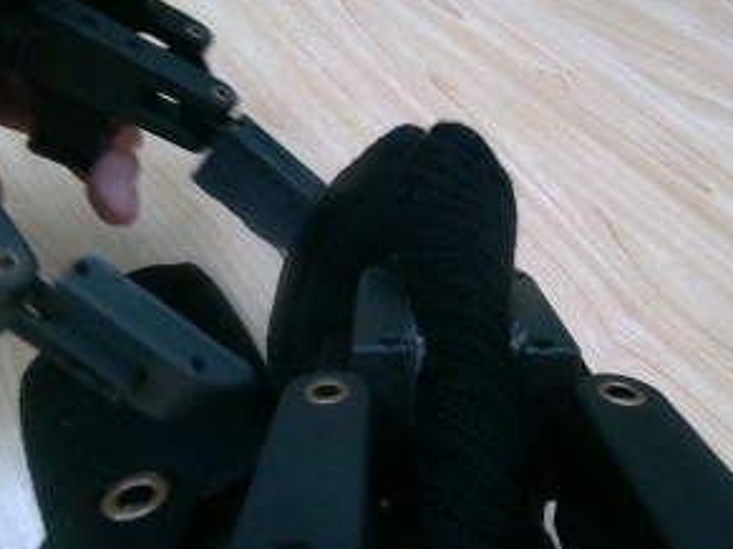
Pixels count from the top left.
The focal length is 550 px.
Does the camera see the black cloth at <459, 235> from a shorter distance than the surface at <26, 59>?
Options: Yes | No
Yes
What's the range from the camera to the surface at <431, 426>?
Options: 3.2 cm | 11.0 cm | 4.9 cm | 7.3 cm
7.3 cm
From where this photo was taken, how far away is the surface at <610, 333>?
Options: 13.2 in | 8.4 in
8.4 in
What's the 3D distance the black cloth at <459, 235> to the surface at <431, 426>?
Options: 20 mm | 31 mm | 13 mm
31 mm
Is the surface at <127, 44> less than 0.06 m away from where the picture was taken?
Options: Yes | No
No
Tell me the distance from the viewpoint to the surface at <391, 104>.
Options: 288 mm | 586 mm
288 mm
